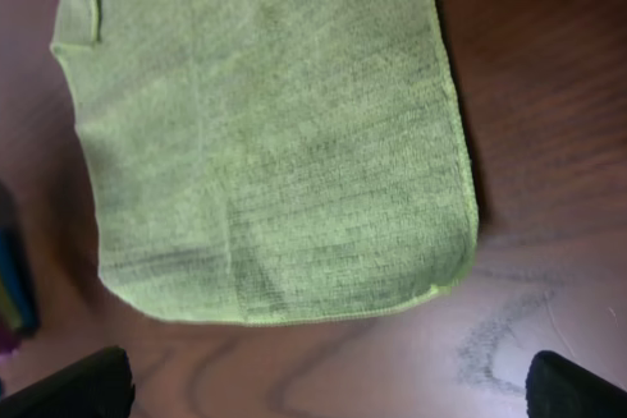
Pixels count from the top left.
does the gripper need to shift right to line up with the green cloth located at (270, 125)
Answer in JSON.
Answer: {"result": false}
How far is the green cloth located at (270, 125) displaced vertically from the end effector's aim, in the end effector frame (centimeters)? A rough figure will do. Answer in JSON. Use signs: + is up.
Answer: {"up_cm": 3}
Compute the distance along the gripper's forward axis from the finger tips to the green cloth located at (270, 125). (Unit: centimeters) A rough figure will do. Answer in JSON.
Answer: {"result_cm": 16}
